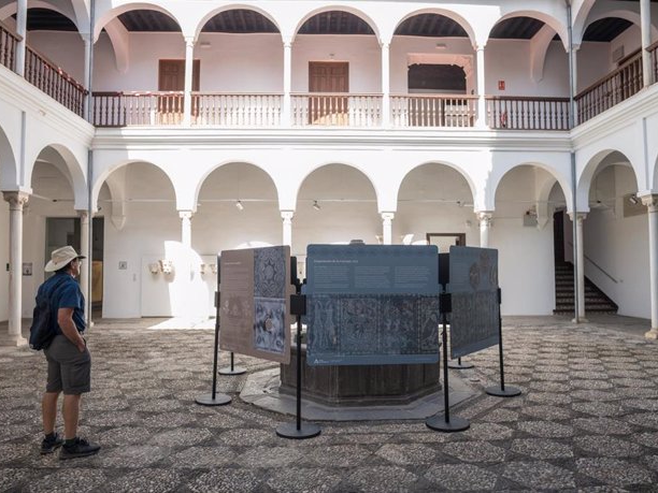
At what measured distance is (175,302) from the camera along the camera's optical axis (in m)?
15.5

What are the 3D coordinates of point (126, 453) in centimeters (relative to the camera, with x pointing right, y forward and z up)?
(-164, 411, -168)

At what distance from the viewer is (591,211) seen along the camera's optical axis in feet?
56.7

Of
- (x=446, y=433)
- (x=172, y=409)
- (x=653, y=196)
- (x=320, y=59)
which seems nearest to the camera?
(x=446, y=433)

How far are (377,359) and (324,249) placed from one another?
3.74 ft

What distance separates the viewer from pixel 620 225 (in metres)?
15.6

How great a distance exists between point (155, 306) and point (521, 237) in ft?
38.7

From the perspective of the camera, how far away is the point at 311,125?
44.6 ft

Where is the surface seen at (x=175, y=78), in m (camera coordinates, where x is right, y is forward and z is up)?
(-4.82, 15.97, 5.29)

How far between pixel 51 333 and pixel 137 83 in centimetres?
1374

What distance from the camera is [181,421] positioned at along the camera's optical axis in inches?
196

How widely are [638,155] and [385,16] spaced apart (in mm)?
7204

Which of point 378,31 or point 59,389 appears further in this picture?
point 378,31

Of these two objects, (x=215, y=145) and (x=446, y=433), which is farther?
(x=215, y=145)

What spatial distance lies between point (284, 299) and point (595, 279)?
624 inches

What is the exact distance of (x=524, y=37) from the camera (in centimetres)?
1608

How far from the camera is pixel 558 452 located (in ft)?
13.1

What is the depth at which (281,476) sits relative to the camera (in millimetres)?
3637

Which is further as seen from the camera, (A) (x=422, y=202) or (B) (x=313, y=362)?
(A) (x=422, y=202)

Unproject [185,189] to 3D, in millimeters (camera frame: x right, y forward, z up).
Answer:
(-3775, 13329, 1501)

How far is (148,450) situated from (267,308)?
156 centimetres

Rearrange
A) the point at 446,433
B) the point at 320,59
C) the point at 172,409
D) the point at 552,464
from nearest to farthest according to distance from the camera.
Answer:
1. the point at 552,464
2. the point at 446,433
3. the point at 172,409
4. the point at 320,59

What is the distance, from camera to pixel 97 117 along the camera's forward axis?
44.8 feet
